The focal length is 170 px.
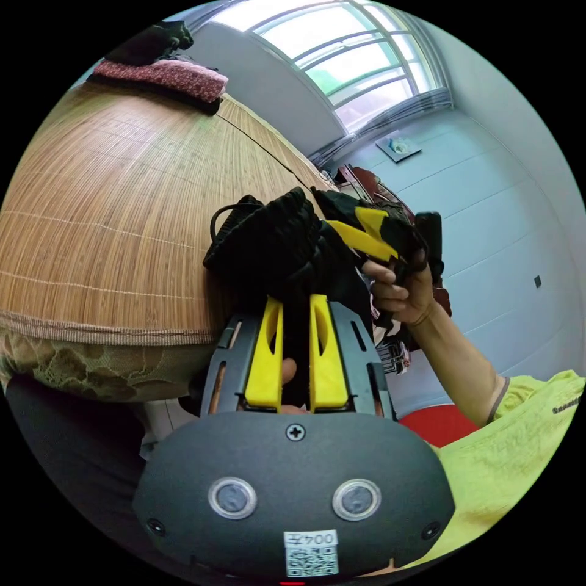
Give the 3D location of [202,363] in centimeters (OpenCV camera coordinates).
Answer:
(-10.7, 7.7, 17.7)

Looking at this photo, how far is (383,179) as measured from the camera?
1.814m

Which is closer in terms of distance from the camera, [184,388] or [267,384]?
[267,384]

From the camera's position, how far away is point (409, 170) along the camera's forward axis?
157.4cm

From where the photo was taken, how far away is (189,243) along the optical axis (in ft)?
0.651

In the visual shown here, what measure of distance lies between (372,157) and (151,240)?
297.3 centimetres

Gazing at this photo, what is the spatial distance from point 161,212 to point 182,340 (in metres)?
0.173

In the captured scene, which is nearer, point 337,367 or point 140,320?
point 337,367

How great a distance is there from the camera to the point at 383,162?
5.886ft

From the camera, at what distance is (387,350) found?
1.317 m

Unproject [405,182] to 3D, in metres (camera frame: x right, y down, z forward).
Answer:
(1.420, -1.483, 1.636)

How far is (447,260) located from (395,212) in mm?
1045

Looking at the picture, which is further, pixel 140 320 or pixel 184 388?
pixel 184 388

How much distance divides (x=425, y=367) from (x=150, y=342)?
6.919 ft

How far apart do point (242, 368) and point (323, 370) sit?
36 millimetres

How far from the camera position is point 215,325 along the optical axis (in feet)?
0.621

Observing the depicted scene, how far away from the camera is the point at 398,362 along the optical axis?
3.996 ft

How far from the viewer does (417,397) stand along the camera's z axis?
1.403m

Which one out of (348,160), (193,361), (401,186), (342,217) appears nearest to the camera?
(193,361)

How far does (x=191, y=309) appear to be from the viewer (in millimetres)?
173

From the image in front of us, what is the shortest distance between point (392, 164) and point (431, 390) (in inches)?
112.58

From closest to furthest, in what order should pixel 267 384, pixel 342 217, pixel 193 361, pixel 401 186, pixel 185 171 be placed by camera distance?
pixel 267 384, pixel 193 361, pixel 185 171, pixel 342 217, pixel 401 186

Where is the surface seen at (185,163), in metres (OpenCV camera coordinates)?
(-0.211, -0.260, 0.230)
